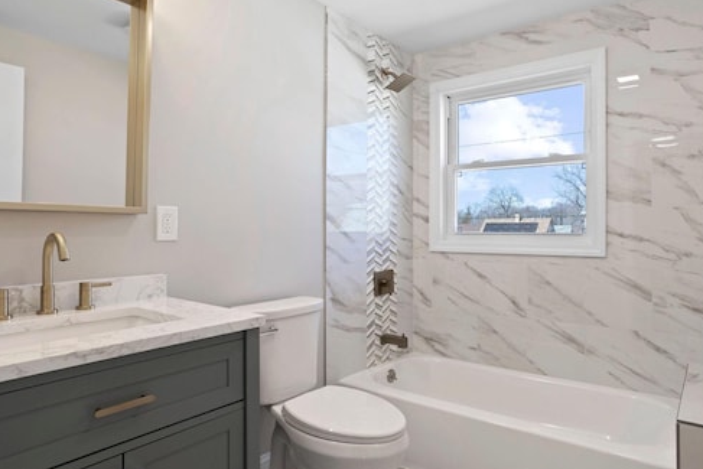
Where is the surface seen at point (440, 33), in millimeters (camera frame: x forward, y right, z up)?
(2758, 517, 1145)

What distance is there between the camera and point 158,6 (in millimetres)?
1769

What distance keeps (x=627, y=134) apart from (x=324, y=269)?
1.64m

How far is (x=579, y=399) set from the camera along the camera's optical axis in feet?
7.58

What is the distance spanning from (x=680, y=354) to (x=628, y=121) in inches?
44.8

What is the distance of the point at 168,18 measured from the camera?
1.80 meters

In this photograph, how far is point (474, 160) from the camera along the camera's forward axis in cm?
295

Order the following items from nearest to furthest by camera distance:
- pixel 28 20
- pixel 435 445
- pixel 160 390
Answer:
pixel 160 390
pixel 28 20
pixel 435 445

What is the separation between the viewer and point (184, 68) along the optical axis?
6.08 ft

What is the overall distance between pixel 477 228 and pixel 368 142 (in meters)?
0.84

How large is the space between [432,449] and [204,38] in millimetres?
1952

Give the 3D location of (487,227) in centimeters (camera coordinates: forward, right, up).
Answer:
(286, 82, 4)

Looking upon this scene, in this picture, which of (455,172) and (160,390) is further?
(455,172)

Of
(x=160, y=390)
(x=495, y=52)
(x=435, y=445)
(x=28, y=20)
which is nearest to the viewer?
(x=160, y=390)

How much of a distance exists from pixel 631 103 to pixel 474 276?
1.21 metres

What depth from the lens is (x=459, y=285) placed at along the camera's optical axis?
2860 mm

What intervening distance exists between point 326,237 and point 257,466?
1257mm

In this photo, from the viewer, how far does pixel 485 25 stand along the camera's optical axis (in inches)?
104

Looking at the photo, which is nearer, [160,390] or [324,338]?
[160,390]

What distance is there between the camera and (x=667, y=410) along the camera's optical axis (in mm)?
2008

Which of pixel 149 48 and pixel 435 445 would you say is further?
pixel 435 445

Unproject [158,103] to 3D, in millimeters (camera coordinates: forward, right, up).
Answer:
(1767, -683, 465)

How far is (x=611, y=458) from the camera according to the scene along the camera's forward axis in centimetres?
164
